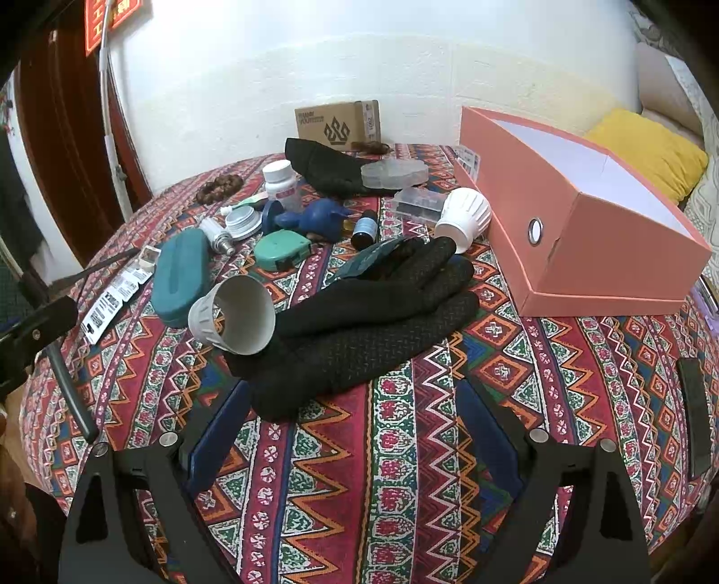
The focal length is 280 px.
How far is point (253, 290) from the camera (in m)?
0.201
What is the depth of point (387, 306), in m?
0.213
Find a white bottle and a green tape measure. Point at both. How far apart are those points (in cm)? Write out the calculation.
White bottle: at (280, 185), depth ≈ 31.8 cm
Green tape measure: at (284, 249), depth ≈ 28.4 cm
Difference across the image ≈ 9.3 cm
Depth difference = 31.8 − 28.4 = 3.4 cm
Total distance = √(difference across the image² + depth difference²) = √(9.3² + 3.4²) = 9.9 cm
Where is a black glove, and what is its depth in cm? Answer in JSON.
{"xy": [360, 323], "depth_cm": 21.0}
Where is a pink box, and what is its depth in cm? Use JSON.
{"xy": [583, 251], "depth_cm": 15.4}
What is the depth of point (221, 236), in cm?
31.6
